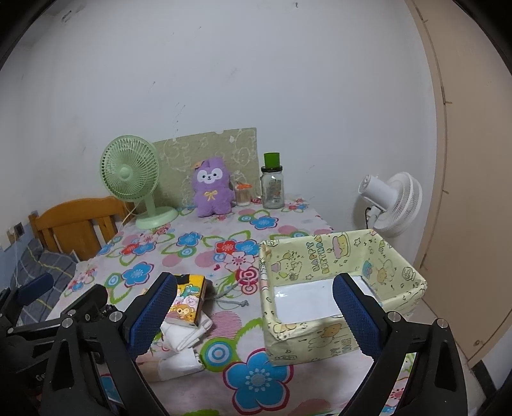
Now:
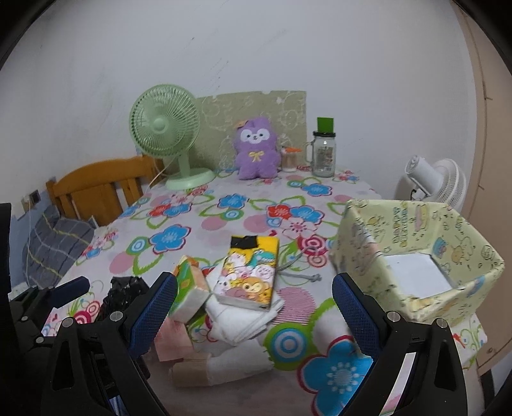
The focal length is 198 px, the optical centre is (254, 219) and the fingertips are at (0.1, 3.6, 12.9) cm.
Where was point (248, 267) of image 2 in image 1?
[181, 297]
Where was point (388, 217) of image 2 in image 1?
[302, 251]
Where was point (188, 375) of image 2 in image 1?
[147, 373]
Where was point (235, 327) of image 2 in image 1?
[177, 339]
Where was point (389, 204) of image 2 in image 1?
[301, 240]
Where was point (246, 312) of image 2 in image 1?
[183, 329]
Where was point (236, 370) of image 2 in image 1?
[177, 370]
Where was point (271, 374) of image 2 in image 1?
[203, 374]
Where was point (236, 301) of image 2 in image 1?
[174, 321]
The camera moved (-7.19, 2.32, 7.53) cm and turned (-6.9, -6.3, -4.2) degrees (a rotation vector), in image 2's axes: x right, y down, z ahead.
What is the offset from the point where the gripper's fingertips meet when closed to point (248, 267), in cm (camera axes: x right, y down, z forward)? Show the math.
In image 1: (181, 297)
Lens distortion: too large to triangulate
Depth ≈ 18.5 cm
Right of the camera = (x - centre x) * depth / focal length = (248 - 254) * 18.5 / 198 = -0.6 cm
Down from the camera = (y - centre y) * depth / focal length = (267 - 219) * 18.5 / 198 = 4.5 cm
From the fingertips = (right, down, depth) - fingertips = (-0.6, 4.5, 18.5) - (0.1, 3.6, 12.9) = (-0.7, 0.9, 5.6) cm
Would the fingertips close on that exact spot? no
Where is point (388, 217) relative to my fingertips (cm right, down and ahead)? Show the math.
In image 1: (302, 251)
Lens distortion: too large to triangulate
Depth ≈ 21.7 cm
Right of the camera ≈ 17.7 cm
Down from the camera ≈ -0.3 cm
From the fingertips = (right, down, depth) - fingertips = (17.7, -0.3, 21.7) - (0.1, 3.6, 12.9) = (17.6, -3.9, 8.8) cm
Would the fingertips close on that exact spot? no
